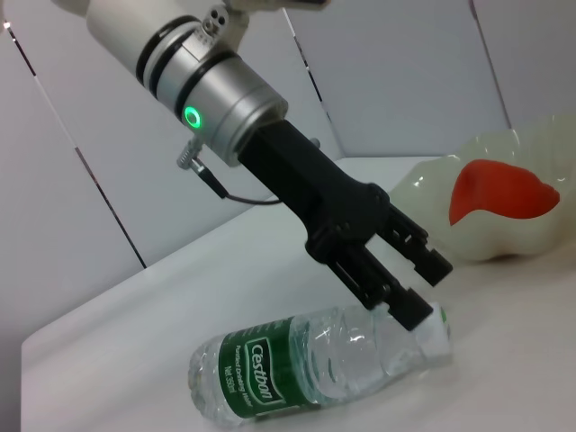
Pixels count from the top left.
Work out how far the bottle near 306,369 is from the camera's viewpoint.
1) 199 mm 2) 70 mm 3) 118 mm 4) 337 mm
4) 337 mm
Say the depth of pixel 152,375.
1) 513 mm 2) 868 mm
1) 513 mm
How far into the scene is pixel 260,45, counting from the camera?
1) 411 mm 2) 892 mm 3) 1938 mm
2) 892 mm
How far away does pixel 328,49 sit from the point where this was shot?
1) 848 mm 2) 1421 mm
1) 848 mm
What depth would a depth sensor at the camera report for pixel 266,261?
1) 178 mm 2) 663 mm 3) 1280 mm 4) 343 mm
2) 663 mm
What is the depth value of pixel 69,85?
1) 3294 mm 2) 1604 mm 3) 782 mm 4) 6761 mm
3) 782 mm
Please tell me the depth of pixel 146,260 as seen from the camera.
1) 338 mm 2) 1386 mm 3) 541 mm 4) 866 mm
4) 866 mm
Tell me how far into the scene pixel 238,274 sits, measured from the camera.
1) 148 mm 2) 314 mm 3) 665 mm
3) 665 mm
